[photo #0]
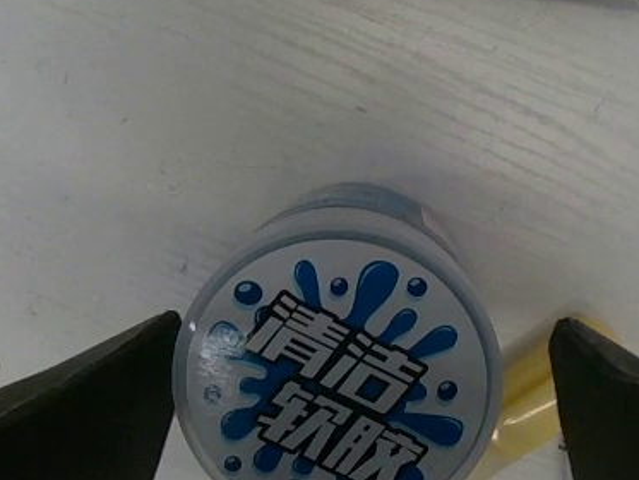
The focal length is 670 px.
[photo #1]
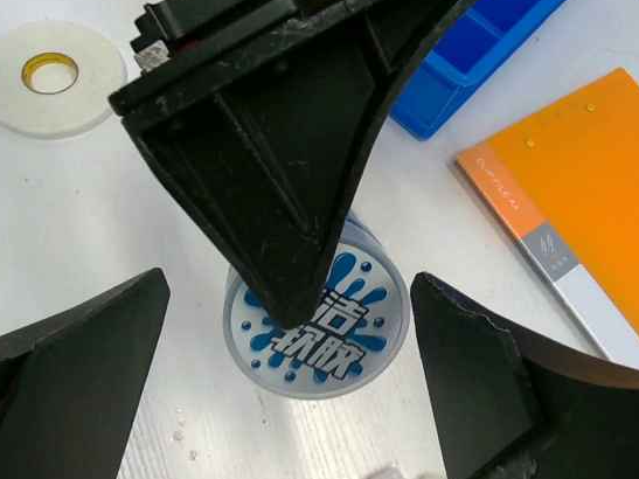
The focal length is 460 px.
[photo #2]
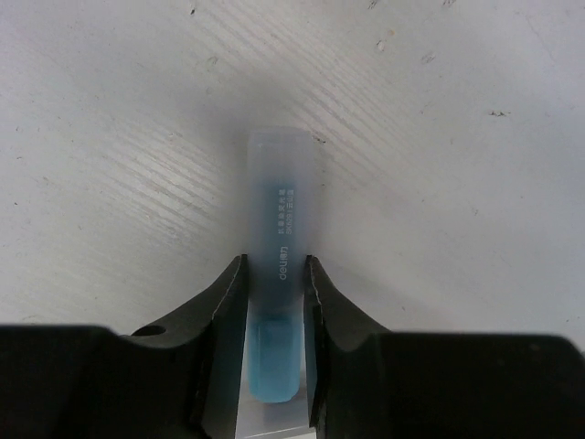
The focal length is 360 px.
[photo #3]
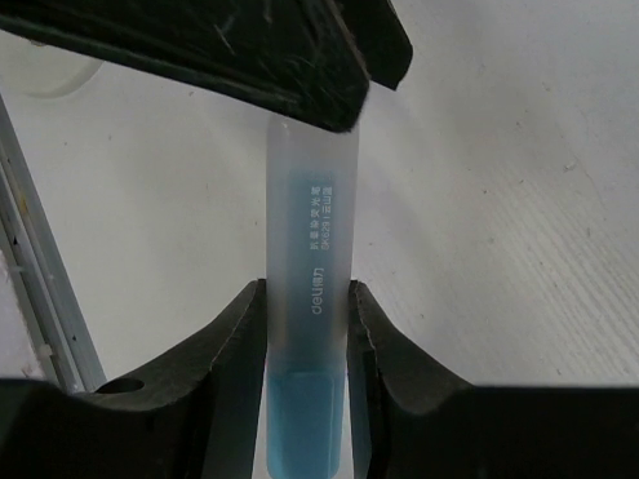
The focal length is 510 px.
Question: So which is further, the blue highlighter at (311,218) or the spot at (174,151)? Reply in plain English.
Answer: Ranking the blue highlighter at (311,218) and the spot at (174,151) by depth, the farther comes out as the spot at (174,151).

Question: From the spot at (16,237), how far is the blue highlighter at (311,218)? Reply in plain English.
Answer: Between the spot at (16,237) and the blue highlighter at (311,218), the distance is 30.7 centimeters.

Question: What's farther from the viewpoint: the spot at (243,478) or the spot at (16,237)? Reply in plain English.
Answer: Seen from the camera, of the spot at (243,478) and the spot at (16,237) the further one is the spot at (16,237).

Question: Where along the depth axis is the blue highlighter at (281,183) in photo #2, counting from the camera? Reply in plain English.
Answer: From where the picture was taken, the blue highlighter at (281,183) in photo #2 is about 12.8 centimeters away.

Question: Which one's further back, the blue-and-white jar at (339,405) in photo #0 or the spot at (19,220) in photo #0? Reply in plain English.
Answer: Comparing the blue-and-white jar at (339,405) in photo #0 with the spot at (19,220) in photo #0, the object at greater depth is the spot at (19,220) in photo #0.

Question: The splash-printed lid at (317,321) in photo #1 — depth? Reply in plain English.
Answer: Along the camera's viewing axis, the splash-printed lid at (317,321) in photo #1 is 15.7 centimeters out.

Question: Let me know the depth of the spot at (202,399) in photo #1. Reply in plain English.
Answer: In camera coordinates, the spot at (202,399) in photo #1 has a depth of 29.9 centimeters.

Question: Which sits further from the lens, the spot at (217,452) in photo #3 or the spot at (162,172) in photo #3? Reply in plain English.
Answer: Of the spot at (162,172) in photo #3 and the spot at (217,452) in photo #3, the camera is farther from the spot at (162,172) in photo #3.

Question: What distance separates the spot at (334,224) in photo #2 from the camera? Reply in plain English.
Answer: The spot at (334,224) in photo #2 lies at roughly 14.6 centimeters from the camera.

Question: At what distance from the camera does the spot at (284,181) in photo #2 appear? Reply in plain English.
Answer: Along the camera's viewing axis, the spot at (284,181) in photo #2 is 12.8 centimeters out.

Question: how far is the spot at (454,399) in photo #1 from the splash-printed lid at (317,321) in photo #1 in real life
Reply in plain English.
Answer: The splash-printed lid at (317,321) in photo #1 and the spot at (454,399) in photo #1 sit about 5.7 centimeters from each other.

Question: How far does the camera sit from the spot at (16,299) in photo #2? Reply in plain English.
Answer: From where the picture was taken, the spot at (16,299) in photo #2 is about 14.6 centimeters away.

